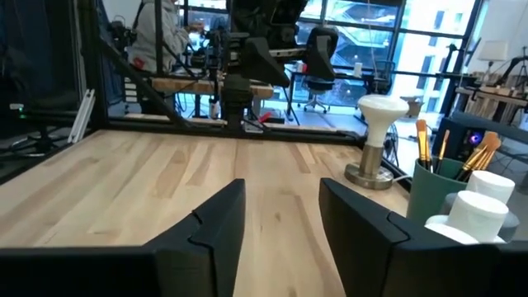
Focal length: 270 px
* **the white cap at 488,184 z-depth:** 204 mm
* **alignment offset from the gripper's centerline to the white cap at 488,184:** right: 162 mm and down: 42 mm
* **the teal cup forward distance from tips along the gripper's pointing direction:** 190 mm
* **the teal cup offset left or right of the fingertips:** right: 193 mm
